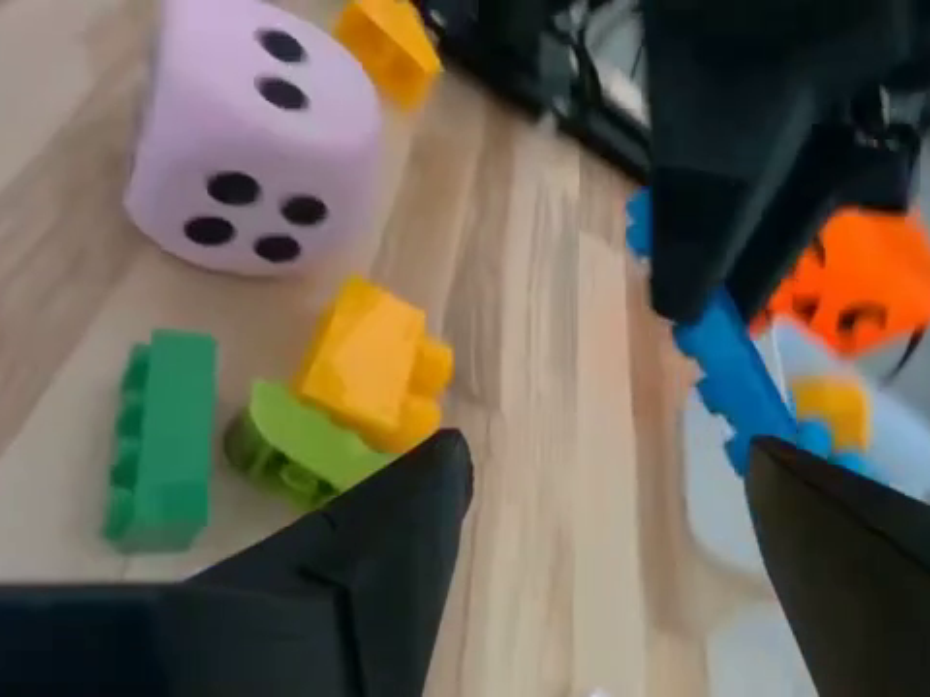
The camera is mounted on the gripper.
the green block at (x=163, y=428) size along longest axis: 6.8cm
